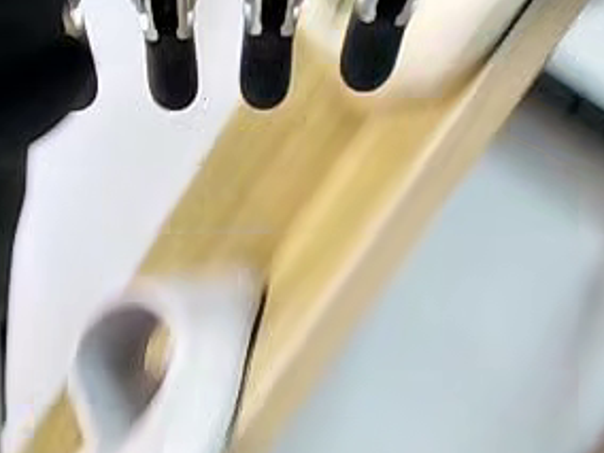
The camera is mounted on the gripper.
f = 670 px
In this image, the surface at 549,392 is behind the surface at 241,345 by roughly 19.7 cm.
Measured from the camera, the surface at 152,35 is 15.4 cm away.
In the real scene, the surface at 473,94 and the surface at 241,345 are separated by 14.8 cm, point to point.
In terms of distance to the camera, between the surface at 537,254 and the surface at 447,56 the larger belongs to the surface at 537,254.
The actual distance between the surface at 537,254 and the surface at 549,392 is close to 9.8 cm.
